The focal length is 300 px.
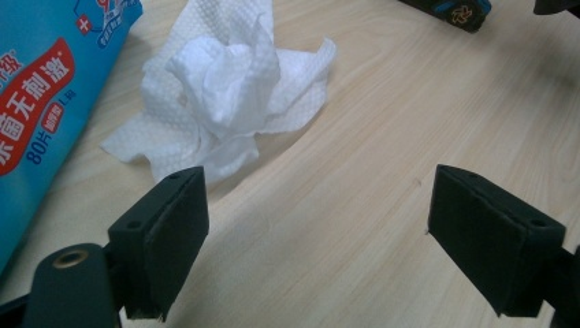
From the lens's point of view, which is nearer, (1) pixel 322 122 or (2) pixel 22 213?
(2) pixel 22 213

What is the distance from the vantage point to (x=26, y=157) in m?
0.11

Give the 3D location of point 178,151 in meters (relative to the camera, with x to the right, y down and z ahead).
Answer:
(-0.055, -0.006, 0.145)

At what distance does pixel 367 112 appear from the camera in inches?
7.58

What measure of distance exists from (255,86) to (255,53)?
0.044 feet

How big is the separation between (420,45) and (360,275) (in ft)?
0.66

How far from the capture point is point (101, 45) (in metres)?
0.14

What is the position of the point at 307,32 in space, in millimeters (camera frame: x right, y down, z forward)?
(12, -97, 216)

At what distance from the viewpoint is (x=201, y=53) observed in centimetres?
13.6

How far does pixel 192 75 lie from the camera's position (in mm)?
131

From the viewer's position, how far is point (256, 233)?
137 millimetres

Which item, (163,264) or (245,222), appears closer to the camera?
(163,264)

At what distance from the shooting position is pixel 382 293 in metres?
0.14

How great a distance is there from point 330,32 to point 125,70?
144 millimetres

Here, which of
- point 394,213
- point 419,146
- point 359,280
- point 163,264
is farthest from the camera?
point 419,146

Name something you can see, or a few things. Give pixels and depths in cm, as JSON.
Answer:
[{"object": "crumpled wipe", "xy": [226, 88], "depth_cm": 12.7}]

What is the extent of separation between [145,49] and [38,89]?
0.228 ft

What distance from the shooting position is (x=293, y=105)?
0.540ft
